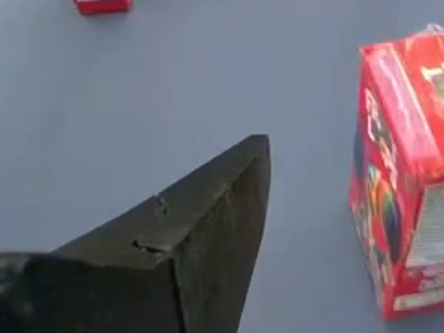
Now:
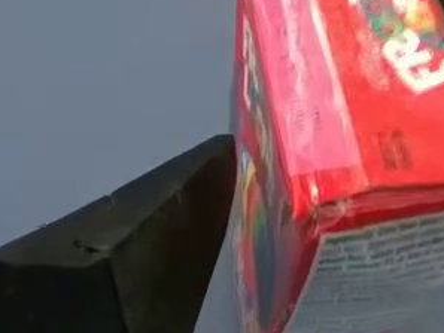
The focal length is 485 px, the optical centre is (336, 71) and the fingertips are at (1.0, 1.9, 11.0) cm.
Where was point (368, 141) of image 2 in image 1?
[442, 145]
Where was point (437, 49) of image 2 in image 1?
out of view
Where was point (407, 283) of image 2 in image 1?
out of view
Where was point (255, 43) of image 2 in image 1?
[378, 103]
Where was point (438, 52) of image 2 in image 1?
out of view
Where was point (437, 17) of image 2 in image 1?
out of view
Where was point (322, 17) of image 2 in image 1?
[412, 87]
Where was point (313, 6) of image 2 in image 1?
[407, 82]
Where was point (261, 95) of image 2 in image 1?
[384, 130]
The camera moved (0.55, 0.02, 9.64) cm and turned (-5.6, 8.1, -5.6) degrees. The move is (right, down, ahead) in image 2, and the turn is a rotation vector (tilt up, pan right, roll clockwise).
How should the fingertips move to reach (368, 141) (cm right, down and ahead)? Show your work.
Match in image 1: (442, 145)
Lens distortion: small
With the camera's turn undone = (442, 145) rotated by (5.6, -8.1, 5.6) degrees = (366, 102)
Shift in y = 102 - 141 = -39 px
Pixels from centre = 102 - 71 = 31 px
Depth = (focal length * move down - pixels from centre * move ahead) / shift = (485 * 0.02 - 31 * 9.64) / (-39) = (9.7 - 298.84) / (-39) = -289.14 / (-39) = 7.4 cm
Right of the camera = (x - centre x) * depth / focal length = (368 - 336) * 7.4 / 485 = 0.5 cm
Down from the camera = (y - centre y) * depth / focal length = (141 - 71) * 7.4 / 485 = 1.1 cm
From the fingertips = (right, down, depth) - fingertips = (0.5, 1.1, 7.4) - (1.0, 1.9, 11.0) = (-0.5, -0.8, -3.6) cm
Between the fingers? no
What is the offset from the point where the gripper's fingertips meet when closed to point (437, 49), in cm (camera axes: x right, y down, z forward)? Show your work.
Match in image 1: out of view, so can't triangulate
Estimated depth ~ 9.0 cm
Right of the camera = (x - centre x) * depth / focal length = (437 - 336) * 9.0 / 485 = 1.9 cm
Down from the camera = (y - centre y) * depth / focal length = (49 - 71) * 9.0 / 485 = -0.4 cm
From the fingertips = (right, down, depth) - fingertips = (1.9, -0.4, 9.0) - (1.0, 1.9, 11.0) = (0.9, -2.3, -2.0) cm
Between the fingers? no
